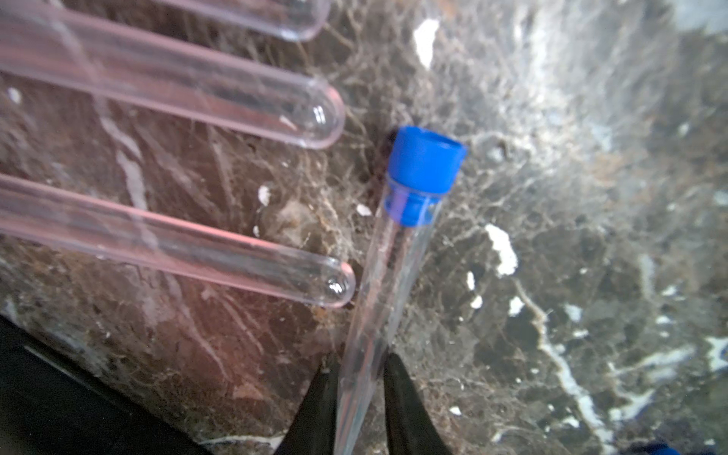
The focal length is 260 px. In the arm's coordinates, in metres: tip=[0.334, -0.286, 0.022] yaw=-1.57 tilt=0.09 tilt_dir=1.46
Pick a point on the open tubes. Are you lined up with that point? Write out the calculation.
Open tubes: at (177, 84)
Going straight down, the gripper lands at: (358, 359)
Error right in the image ≈ -0.045 m
Error up in the image ≈ 0.087 m
Image right, in the arm's axes = (cos(yaw), sin(yaw)) = (cos(-1.57), sin(-1.57)) = (0.001, -1.000)
Image up, in the arm's axes = (-sin(yaw), cos(yaw)) = (1.000, 0.001)
Move = error right · image right + error up · image up = -0.045 · (0.001, -1.000) + 0.087 · (1.000, 0.001) = (0.087, 0.045) m
Goal = tip + move = (0.334, -0.286) + (0.087, 0.045) = (0.421, -0.241) m
Length of the move = √(0.087² + 0.045²) = 0.098 m
Lined up (within 0.02 m)? 0.098 ≥ 0.02, so no
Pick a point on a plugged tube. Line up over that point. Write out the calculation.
Plugged tube: at (387, 275)
Going straight down, the gripper lands at: (358, 359)
Error right in the image ≈ 0.009 m
Error up in the image ≈ 0.038 m
Image right, in the arm's axes = (cos(yaw), sin(yaw)) = (cos(-1.57), sin(-1.57)) = (0.001, -1.000)
Image up, in the arm's axes = (-sin(yaw), cos(yaw)) = (1.000, 0.001)
Move = error right · image right + error up · image up = 0.009 · (0.001, -1.000) + 0.038 · (1.000, 0.001) = (0.038, -0.009) m
Goal = tip + move = (0.334, -0.286) + (0.038, -0.009) = (0.372, -0.295) m
Length of the move = √(0.038² + (-0.009)²) = 0.039 m
Already lined up (within 0.02 m)? 0.039 ≥ 0.02, so no
